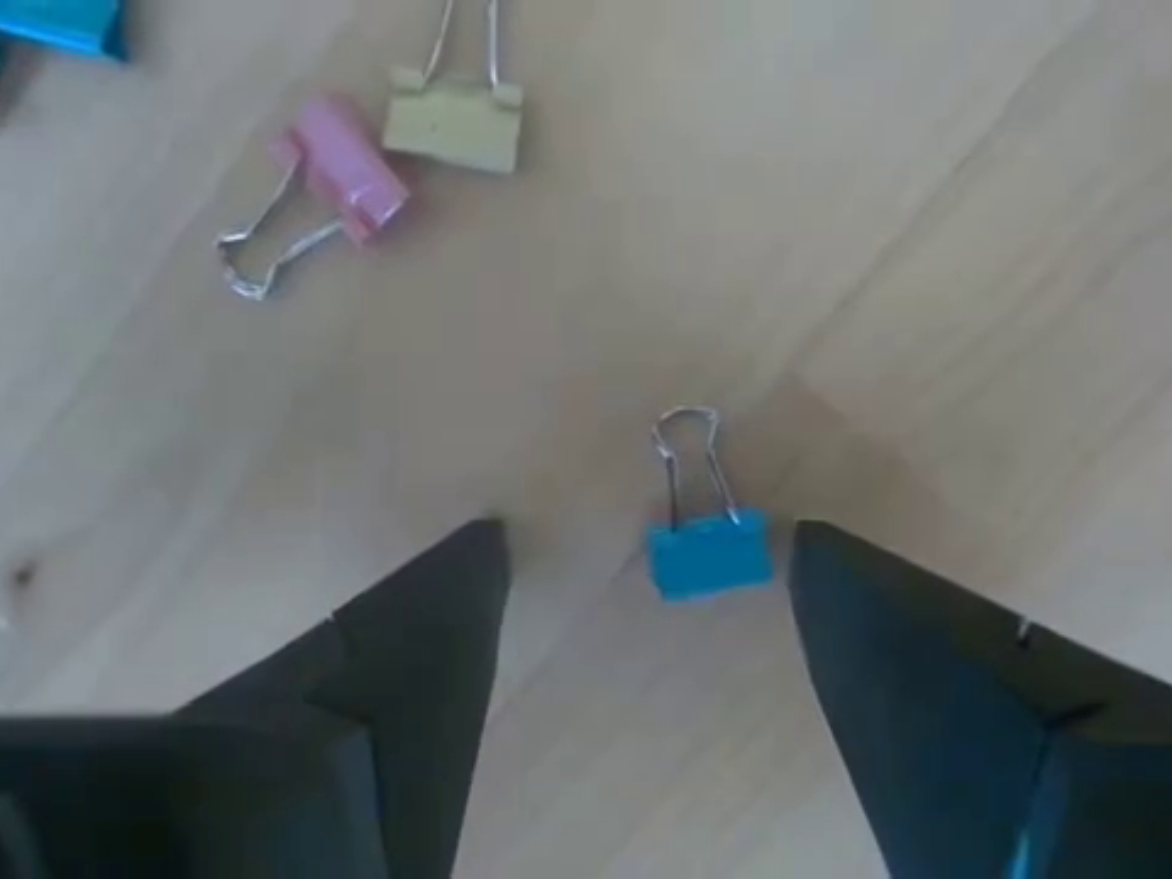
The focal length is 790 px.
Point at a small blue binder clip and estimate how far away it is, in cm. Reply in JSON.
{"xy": [709, 550], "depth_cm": 9.3}
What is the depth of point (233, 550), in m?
0.09
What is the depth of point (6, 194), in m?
0.08
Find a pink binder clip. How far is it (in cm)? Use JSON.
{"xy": [323, 147], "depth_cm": 8.0}
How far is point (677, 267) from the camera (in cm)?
8.6
